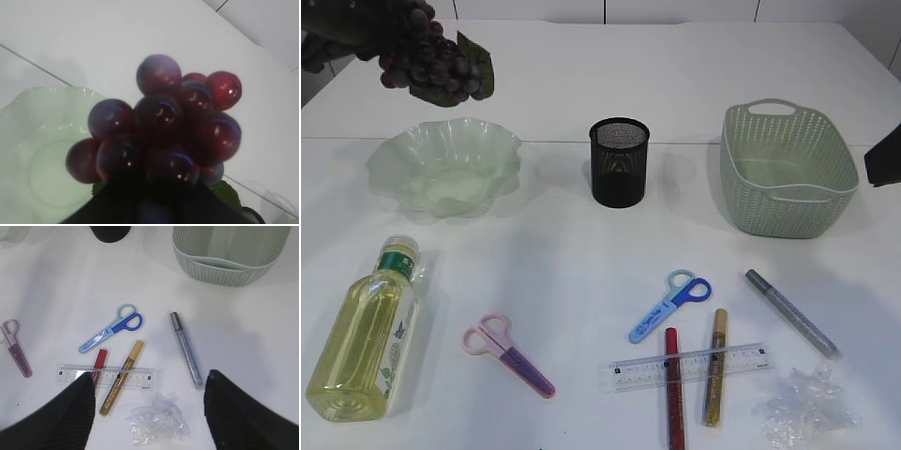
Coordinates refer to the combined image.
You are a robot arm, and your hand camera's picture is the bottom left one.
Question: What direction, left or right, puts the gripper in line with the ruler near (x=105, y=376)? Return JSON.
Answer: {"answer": "left"}

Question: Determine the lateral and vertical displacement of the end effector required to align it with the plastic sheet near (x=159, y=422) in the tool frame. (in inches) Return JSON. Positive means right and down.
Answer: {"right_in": 0.7, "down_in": 7.9}

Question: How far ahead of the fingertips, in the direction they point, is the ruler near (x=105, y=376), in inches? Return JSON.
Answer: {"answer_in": 8.3}

